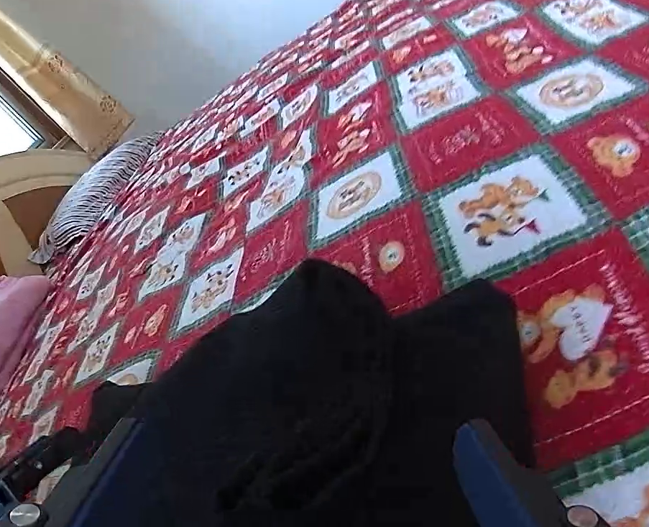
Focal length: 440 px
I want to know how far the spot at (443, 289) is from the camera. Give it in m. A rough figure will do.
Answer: 0.22m
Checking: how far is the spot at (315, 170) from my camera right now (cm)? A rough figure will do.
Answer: 44cm
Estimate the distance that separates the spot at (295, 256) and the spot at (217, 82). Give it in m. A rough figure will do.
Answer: 2.29m
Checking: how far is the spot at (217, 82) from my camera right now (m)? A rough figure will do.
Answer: 2.31m
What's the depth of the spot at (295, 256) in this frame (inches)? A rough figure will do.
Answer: 13in
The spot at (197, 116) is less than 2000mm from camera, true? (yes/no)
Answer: yes
